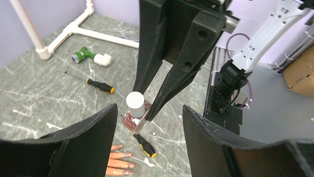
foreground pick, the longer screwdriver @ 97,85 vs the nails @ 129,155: The nails
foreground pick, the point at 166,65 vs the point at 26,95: The point at 26,95
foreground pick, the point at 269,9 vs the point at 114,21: The point at 269,9
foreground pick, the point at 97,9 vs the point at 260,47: The point at 260,47
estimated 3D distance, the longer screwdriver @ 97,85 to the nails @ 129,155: 25.2 centimetres
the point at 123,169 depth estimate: 40.0 centimetres
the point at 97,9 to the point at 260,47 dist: 78.4 centimetres
